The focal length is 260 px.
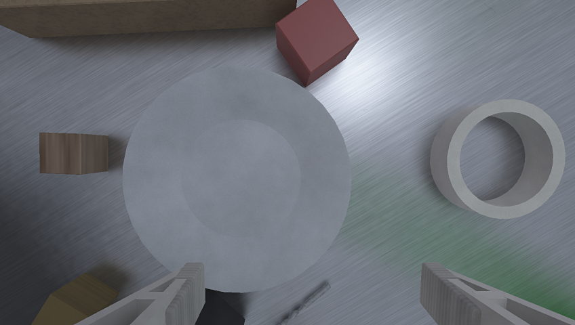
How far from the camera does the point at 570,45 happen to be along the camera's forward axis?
0.740 feet

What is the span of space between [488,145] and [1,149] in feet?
1.395

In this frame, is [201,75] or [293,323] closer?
[201,75]

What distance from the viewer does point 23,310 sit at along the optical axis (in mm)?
229

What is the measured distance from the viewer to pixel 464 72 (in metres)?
0.225

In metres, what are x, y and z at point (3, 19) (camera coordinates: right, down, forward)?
(-0.205, -0.104, 0.186)

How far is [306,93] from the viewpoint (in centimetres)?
20.2

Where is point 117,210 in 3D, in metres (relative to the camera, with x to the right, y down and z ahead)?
(-0.149, 0.042, 0.226)

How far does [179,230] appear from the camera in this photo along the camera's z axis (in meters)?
0.217

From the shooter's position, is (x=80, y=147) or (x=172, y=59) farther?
(x=172, y=59)

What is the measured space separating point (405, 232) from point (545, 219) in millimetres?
128

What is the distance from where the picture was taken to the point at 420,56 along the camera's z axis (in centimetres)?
22.4

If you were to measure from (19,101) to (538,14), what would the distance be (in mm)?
453

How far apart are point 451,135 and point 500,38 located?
0.341 ft

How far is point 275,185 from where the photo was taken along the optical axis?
0.733 feet

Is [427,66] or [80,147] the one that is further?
[427,66]

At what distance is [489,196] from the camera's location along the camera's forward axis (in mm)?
232
